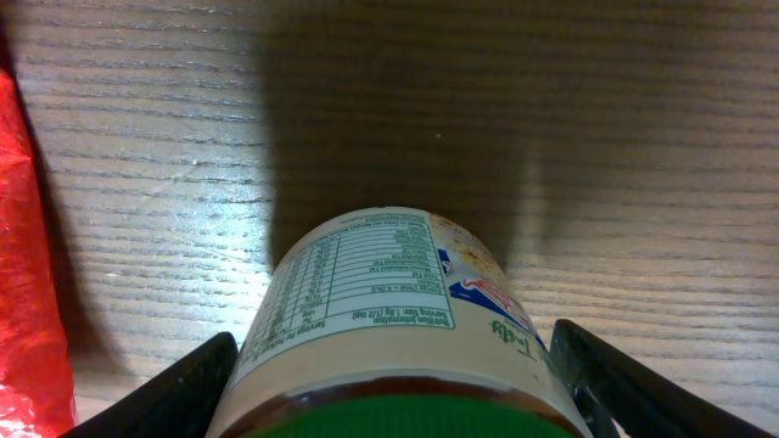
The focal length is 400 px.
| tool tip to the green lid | 42 millimeters |
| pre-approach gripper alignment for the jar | Right by 2 millimeters and up by 28 millimeters |
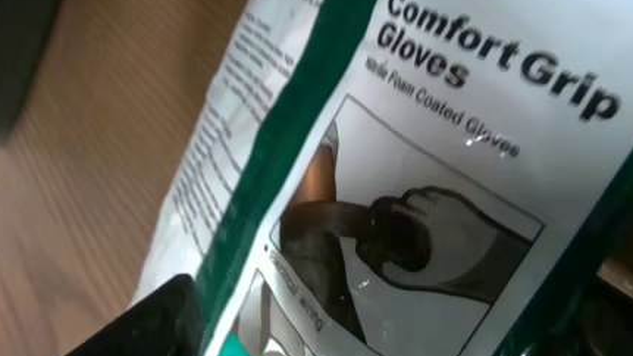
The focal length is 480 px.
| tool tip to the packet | 61 millimeters |
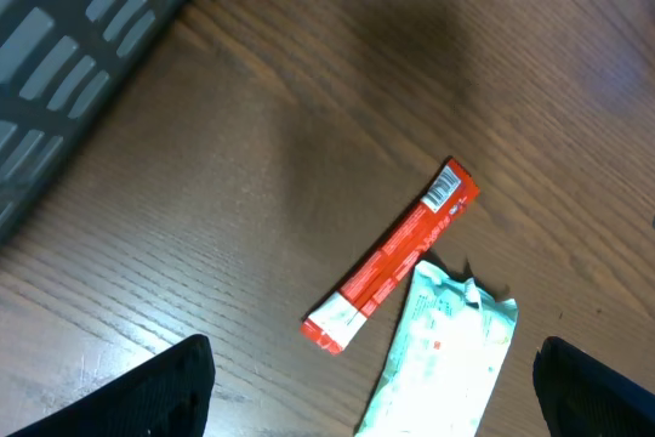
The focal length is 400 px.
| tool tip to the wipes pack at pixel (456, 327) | 174 millimeters |
